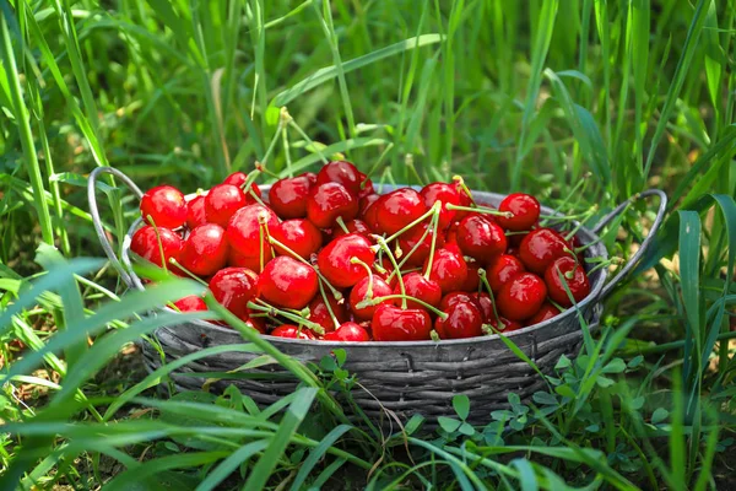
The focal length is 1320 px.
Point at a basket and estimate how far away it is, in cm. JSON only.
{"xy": [393, 363], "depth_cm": 50.1}
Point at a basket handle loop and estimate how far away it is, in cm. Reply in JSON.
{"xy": [98, 220], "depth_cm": 54.0}
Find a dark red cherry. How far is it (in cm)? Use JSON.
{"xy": [287, 282], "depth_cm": 53.6}
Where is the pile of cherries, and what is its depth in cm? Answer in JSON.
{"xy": [363, 257], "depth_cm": 54.5}
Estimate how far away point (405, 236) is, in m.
0.575
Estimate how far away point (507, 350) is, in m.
0.509
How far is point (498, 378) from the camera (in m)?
0.513
